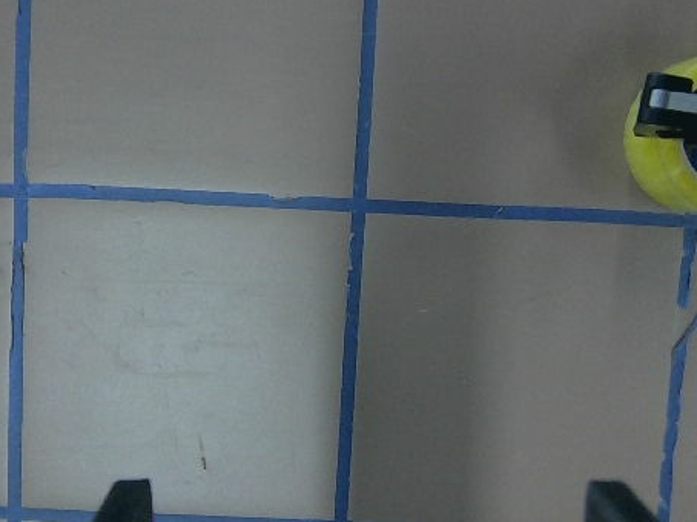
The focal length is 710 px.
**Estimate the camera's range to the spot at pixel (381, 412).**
0.531 meters

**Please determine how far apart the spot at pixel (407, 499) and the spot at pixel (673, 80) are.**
0.341 meters

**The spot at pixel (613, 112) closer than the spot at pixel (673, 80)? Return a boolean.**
False

